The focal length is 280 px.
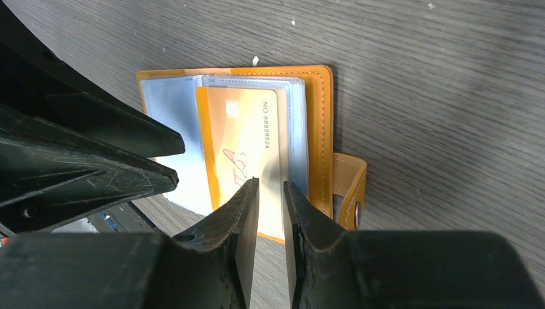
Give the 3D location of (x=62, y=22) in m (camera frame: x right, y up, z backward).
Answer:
(-0.206, 0.130, -0.268)

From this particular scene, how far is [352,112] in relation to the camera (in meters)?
0.124

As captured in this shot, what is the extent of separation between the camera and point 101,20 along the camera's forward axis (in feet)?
0.741

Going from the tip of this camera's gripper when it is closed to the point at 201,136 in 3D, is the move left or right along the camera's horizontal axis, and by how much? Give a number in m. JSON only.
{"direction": "left", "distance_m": 0.042}

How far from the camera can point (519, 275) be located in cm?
3.1

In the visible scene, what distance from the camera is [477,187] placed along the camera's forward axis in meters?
0.104

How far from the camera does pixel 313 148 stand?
0.439 feet

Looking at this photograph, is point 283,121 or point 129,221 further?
point 129,221

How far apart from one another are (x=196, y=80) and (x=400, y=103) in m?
0.114

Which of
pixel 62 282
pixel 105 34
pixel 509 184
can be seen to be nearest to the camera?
pixel 62 282

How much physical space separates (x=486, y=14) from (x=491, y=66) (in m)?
0.017

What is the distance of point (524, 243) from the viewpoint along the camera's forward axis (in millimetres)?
101

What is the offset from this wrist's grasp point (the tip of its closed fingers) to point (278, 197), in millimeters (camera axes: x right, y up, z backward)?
(6, -6, -4)

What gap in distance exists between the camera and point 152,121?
0.542 ft

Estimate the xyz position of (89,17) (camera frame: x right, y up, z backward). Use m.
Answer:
(-0.159, 0.119, -0.236)

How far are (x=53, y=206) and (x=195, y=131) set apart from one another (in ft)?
0.282

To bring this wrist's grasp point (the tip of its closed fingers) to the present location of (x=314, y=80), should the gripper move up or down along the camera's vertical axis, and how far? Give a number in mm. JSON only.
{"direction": "up", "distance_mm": 50}

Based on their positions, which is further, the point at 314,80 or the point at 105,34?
the point at 105,34

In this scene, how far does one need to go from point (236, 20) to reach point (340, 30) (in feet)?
0.196

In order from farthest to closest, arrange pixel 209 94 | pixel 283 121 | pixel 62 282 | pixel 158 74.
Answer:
pixel 158 74 > pixel 209 94 > pixel 283 121 > pixel 62 282

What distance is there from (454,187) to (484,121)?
1.08 inches

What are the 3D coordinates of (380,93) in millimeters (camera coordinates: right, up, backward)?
(44, 26, -115)

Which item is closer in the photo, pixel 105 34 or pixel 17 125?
pixel 17 125

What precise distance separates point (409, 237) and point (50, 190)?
0.520ft

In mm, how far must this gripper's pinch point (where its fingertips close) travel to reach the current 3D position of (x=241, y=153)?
25

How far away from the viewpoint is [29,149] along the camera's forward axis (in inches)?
4.74

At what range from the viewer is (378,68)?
113 millimetres
